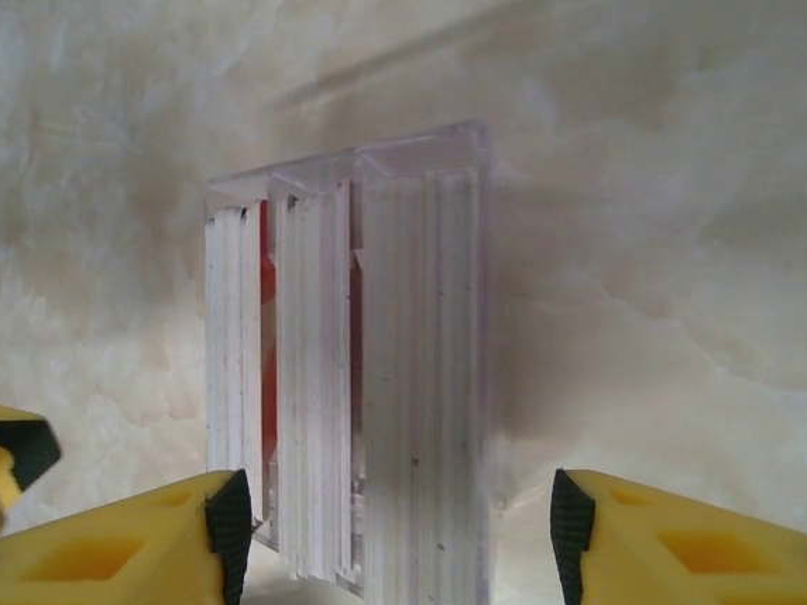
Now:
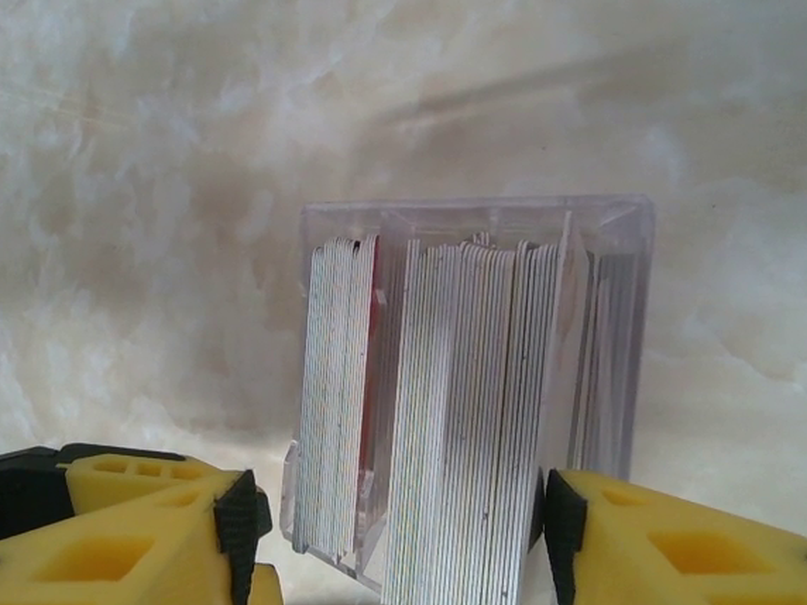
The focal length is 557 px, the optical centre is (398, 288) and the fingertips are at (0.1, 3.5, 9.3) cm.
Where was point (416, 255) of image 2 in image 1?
[286, 211]
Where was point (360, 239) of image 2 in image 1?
[247, 205]
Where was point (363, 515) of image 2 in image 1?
[273, 484]
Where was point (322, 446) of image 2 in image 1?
[227, 415]
